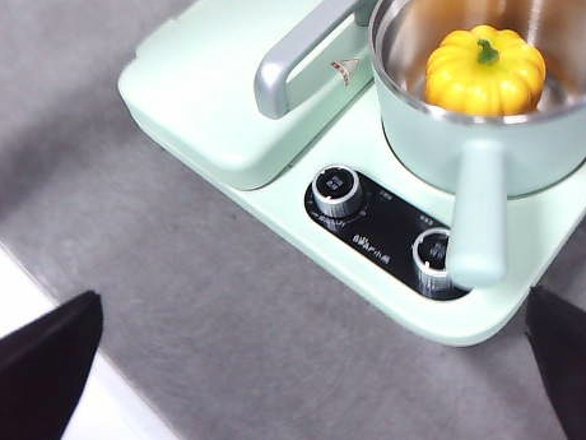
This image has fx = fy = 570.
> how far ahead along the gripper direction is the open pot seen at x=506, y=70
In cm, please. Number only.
27
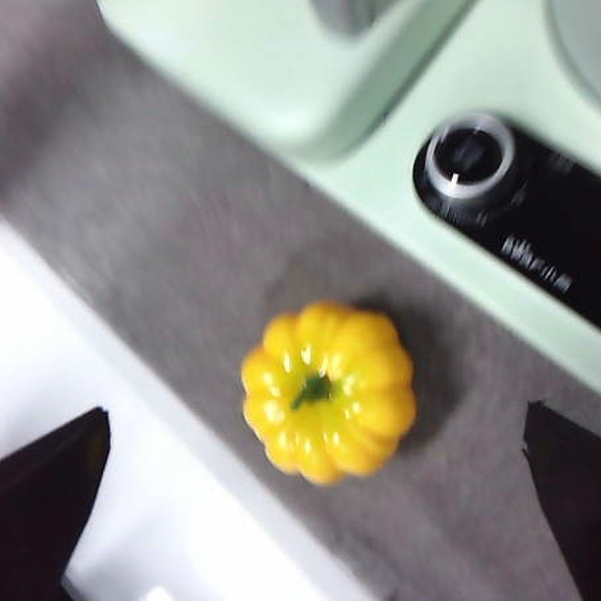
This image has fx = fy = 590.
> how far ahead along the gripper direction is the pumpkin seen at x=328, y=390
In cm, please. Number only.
13
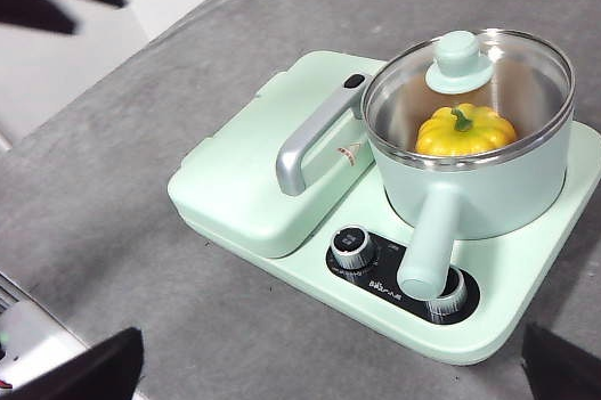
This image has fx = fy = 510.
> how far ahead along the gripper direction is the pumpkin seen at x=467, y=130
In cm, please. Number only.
31
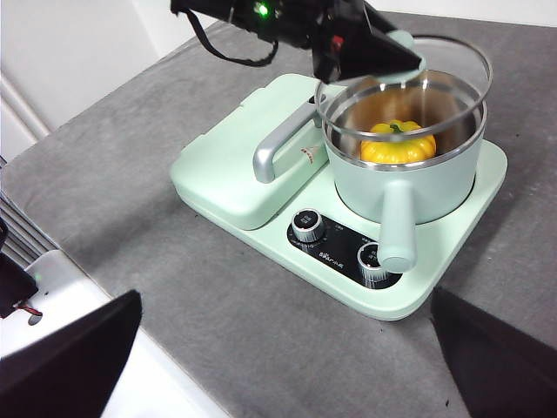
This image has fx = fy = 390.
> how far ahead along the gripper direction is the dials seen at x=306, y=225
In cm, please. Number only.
27
